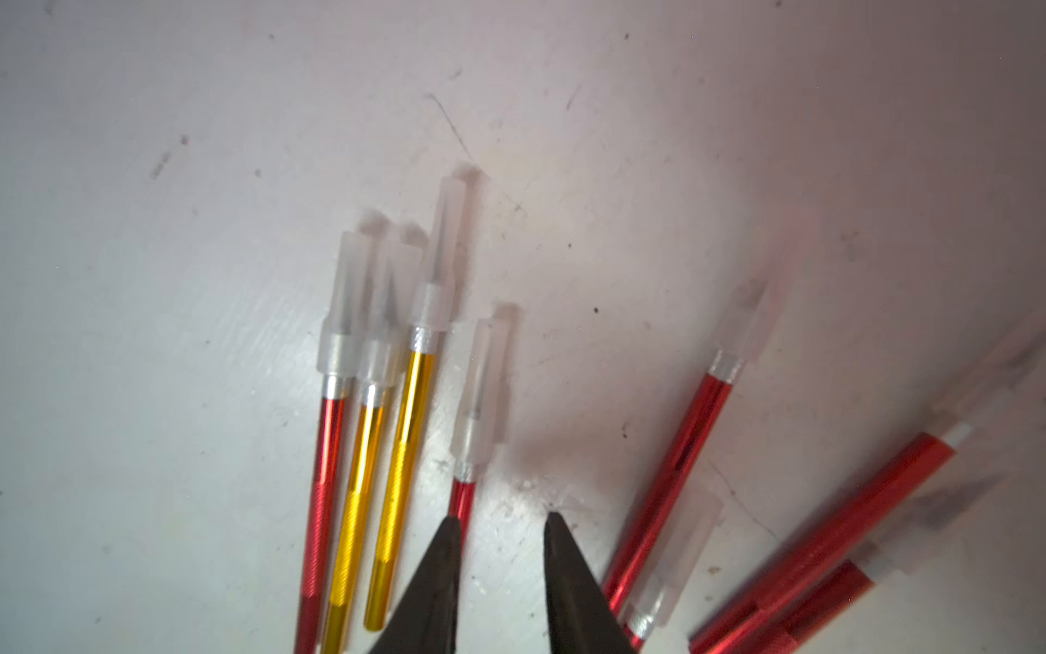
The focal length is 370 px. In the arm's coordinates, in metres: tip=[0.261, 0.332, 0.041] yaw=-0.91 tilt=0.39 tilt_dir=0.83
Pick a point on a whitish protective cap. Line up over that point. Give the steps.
Whitish protective cap: at (433, 298)
Where the gripper would land: (512, 482)
Error right in the image ≈ -0.024 m
Error up in the image ≈ 0.057 m
Image right, in the arm's axes = (cos(yaw), sin(yaw)) = (cos(-0.91), sin(-0.91)) = (0.614, -0.790)
Image up, in the arm's axes = (-sin(yaw), cos(yaw)) = (0.790, 0.614)
Move = error right × image right + error up × image up = -0.024 × (0.614, -0.790) + 0.057 × (0.790, 0.614) = (0.030, 0.054) m
New position = tip + move = (0.261, 0.332) + (0.030, 0.054) = (0.291, 0.386) m
Distance to move = √(0.030² + 0.054²) = 0.062 m
Lined up already (within 0.02 m)? 0.062 ≥ 0.02, so no
